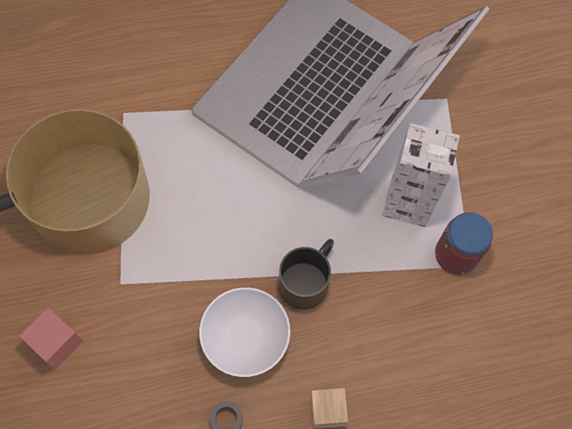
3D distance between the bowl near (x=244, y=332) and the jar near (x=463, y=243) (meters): 0.35
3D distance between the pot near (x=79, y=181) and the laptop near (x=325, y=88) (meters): 0.44
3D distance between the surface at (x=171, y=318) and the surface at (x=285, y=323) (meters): 0.18
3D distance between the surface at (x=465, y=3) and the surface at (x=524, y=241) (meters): 0.46
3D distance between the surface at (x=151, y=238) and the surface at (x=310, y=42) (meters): 0.44
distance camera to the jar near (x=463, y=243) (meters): 1.20
